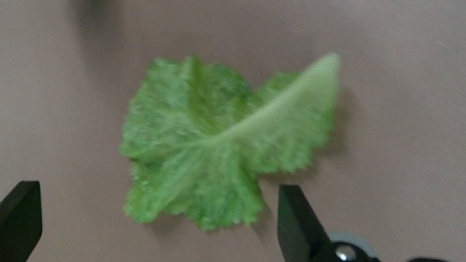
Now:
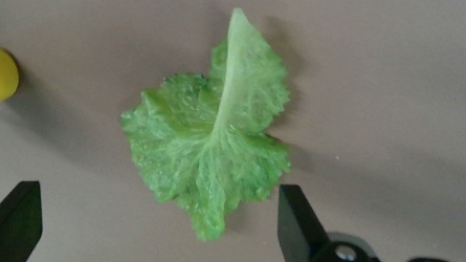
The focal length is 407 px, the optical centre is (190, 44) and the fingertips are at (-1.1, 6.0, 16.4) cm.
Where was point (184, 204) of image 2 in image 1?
[136, 173]
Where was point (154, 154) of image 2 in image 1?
[152, 112]
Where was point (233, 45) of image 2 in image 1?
[304, 81]
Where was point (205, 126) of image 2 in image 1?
[215, 126]
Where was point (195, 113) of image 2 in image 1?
[214, 109]
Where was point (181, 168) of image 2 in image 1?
[163, 142]
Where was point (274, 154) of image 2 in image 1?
[249, 201]
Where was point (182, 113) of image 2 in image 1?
[205, 100]
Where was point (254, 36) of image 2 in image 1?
[329, 90]
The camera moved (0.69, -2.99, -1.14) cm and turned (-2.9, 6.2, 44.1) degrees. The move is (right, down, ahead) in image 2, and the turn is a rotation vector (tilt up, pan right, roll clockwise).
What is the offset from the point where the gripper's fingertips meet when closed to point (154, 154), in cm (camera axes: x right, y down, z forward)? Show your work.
Match in image 1: (152, 112)
Lens distortion: small
With the camera's turn undone = (152, 112) rotated by (2.9, -6.2, -44.1) degrees = (163, 117)
Parallax in y = 117 - 154 = -37 px
Pixels from centre = 117 - 44 = 73 px
Depth = (focal length × move down - pixels from centre × move ahead) / parallax = (407 × (-2.99) - 73 × (-1.14)) / (-37) = (-1216.93 - (-83.22)) / (-37) = -1133.71 / (-37) = 30.6 cm
Right of the camera = (x - centre x) × depth / focal length = (154 - 190) × 30.6 / 407 = -2.7 cm
Down from the camera = (y - centre y) × depth / focal length = (154 - 44) × 30.6 / 407 = 8.3 cm
Offset = (right, down, depth) - fingertips = (-2.7, 8.3, 30.6) - (-1.1, 6.0, 16.4) = (-1.6, 2.3, 14.2) cm
Would the fingertips close on that exact spot? no
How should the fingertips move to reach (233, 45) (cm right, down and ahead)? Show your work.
Match in image 1: (304, 81)
Lens distortion: small
With the camera's turn undone = (304, 81) rotated by (2.9, -6.2, -44.1) degrees = (248, -10)
Parallax in y = -10 - 45 = -55 px
Pixels from centre = -10 - 44 = -54 px
Depth = (focal length × move down - pixels from centre × move ahead) / parallax = (407 × (-2.99) - (-54) × (-1.14)) / (-55) = (-1216.93 - 61.56) / (-55) = -1278.49 / (-55) = 23.2 cm
Right of the camera = (x - centre x) × depth / focal length = (233 - 190) × 23.2 / 407 = 2.5 cm
Down from the camera = (y - centre y) × depth / focal length = (45 - 44) × 23.2 / 407 = 0.1 cm
Offset = (right, down, depth) - fingertips = (2.5, 0.1, 23.2) - (-1.1, 6.0, 16.4) = (3.6, -5.9, 6.8) cm
Would the fingertips close on that exact spot? no
